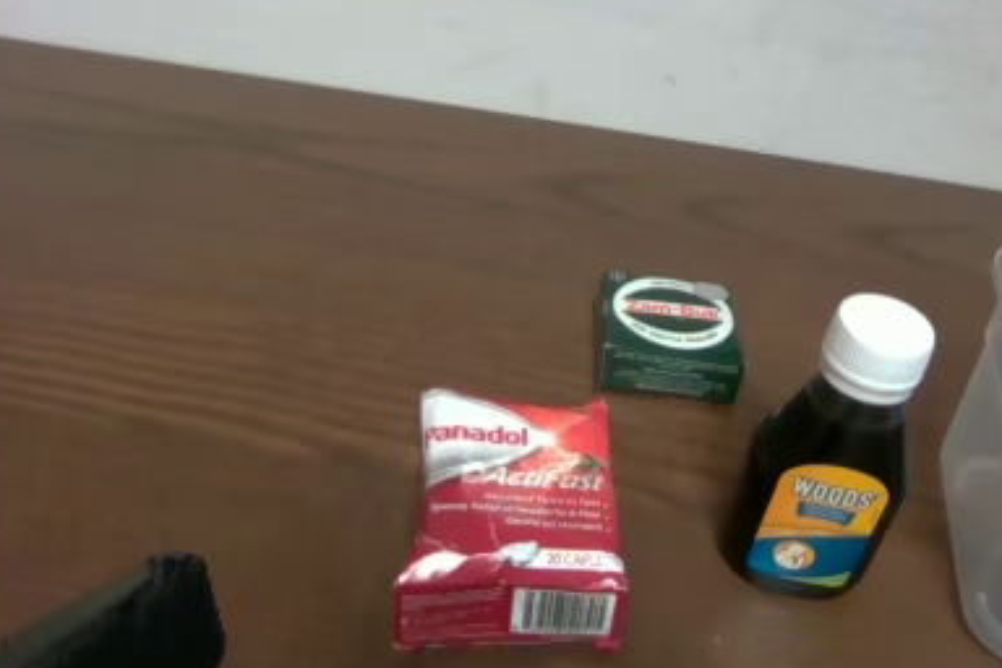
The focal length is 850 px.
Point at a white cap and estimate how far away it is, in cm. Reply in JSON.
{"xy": [880, 340], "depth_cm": 23.9}
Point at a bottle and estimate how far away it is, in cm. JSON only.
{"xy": [820, 494], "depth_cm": 26.7}
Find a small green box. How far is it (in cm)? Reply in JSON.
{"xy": [671, 350], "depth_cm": 36.8}
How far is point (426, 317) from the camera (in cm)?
40.3
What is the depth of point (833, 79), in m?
0.58
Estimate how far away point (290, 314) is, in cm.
39.2
